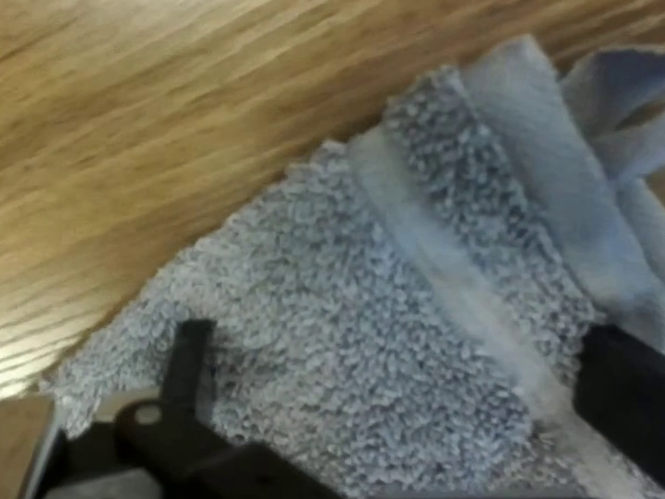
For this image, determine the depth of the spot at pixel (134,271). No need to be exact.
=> around 17 cm
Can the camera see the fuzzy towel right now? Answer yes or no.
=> yes
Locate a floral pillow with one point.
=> can't see any floral pillow
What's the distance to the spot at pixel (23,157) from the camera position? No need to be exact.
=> around 16 cm
